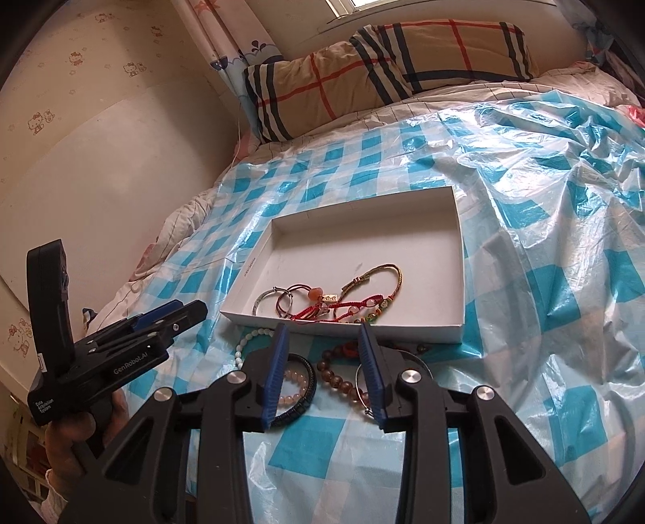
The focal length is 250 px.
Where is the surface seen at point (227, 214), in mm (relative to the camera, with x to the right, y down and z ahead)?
(-278, -140, 683)

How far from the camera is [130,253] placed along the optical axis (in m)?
0.706

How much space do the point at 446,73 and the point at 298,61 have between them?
1.882 feet

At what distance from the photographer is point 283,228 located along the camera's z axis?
413mm

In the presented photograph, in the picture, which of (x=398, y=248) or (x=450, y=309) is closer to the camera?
(x=450, y=309)

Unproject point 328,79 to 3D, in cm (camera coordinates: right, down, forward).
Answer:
(2.2, -67.9, 74.0)

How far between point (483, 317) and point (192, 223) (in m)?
0.797

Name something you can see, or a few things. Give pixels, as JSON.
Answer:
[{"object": "brown bead bracelet", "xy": [333, 378]}, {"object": "pale wall", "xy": [100, 181]}]

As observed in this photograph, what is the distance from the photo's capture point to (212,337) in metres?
0.328

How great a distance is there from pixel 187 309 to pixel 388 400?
6.91 inches

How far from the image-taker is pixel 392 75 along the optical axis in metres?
0.679

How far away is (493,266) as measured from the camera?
0.189 m

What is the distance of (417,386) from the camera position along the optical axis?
6.9cm

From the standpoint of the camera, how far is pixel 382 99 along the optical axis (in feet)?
2.393

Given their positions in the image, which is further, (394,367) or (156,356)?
(156,356)

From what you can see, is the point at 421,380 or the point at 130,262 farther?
the point at 130,262

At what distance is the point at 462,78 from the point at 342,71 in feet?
1.424

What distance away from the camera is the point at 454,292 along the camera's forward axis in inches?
8.42
